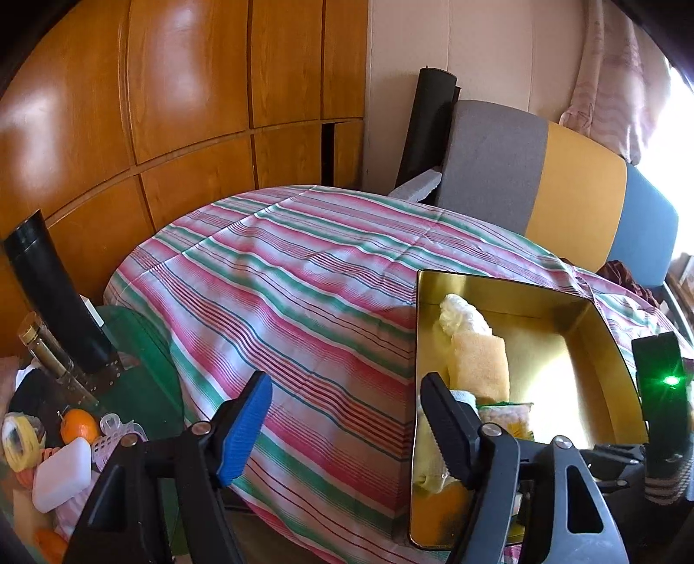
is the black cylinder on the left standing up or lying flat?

it's standing up, though it looks tilted in this view.

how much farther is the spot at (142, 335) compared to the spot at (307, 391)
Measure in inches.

1.6 in.

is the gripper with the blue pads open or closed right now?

it's open

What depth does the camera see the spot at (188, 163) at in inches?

21.1 in.

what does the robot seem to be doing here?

it looks like it's sorting or moving small household items between the green surface and the gold-coloured box.

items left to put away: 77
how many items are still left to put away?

there are 77 items left to put away.

